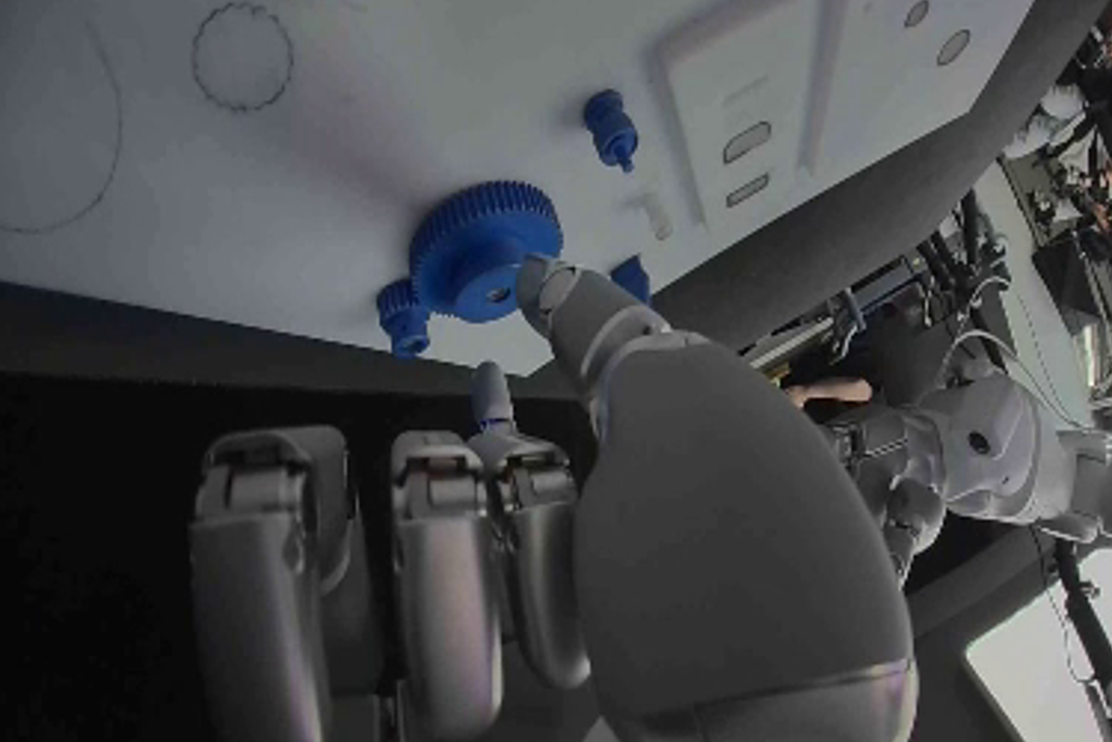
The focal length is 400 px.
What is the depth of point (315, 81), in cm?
6.6
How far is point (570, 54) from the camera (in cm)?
9.4
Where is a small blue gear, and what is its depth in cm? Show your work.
Position in the image: (464, 259)
Opposite edges: (433, 311), (530, 187)
Span in the image = √((530 − 433)² + (311 − 187)²) = 157 px
Physical span ≈ 5.3 cm
Depth = focal length × physical span / span in the image = 400 × 5.3 / 157 = 13.5 cm
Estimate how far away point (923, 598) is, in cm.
210.2
